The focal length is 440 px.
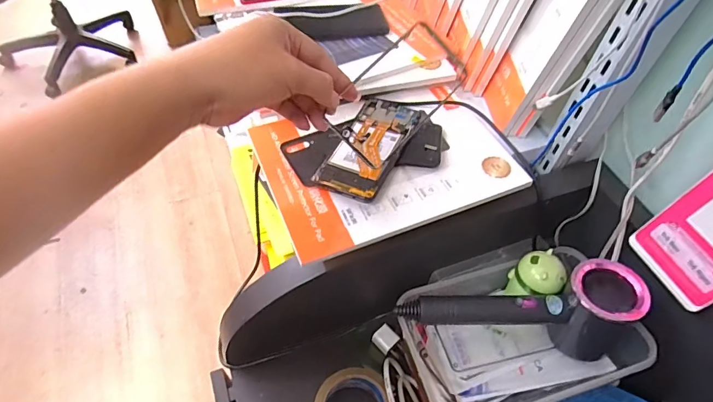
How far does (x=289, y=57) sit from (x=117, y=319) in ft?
4.485

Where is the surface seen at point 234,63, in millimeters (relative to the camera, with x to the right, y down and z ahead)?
(-86, -97, 308)

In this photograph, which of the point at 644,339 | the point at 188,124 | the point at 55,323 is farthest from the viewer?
the point at 55,323

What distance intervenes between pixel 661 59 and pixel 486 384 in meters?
0.392

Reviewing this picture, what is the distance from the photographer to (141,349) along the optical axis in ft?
4.437

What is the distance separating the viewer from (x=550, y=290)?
0.487m

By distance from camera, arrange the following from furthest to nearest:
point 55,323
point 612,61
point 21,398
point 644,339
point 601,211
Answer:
1. point 55,323
2. point 21,398
3. point 601,211
4. point 644,339
5. point 612,61

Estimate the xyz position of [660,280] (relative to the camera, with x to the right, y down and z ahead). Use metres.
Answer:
(0.330, 0.086, 0.473)

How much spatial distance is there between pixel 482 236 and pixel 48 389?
1.357m

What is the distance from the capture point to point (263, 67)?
0.319 meters

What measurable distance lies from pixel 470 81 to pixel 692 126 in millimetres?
251

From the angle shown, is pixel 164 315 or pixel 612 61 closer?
pixel 612 61

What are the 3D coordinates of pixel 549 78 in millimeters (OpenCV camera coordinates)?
(211, -134, 477)

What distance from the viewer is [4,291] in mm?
1393

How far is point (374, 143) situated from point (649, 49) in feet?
0.992

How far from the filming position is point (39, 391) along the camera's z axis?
1.243 metres

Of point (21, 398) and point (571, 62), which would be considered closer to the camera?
point (571, 62)

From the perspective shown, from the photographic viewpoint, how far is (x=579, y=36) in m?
0.439

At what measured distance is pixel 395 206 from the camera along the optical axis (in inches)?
17.87

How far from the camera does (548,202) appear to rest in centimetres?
52.9

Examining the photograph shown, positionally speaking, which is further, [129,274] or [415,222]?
[129,274]

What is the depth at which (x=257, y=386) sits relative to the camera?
1.804 feet
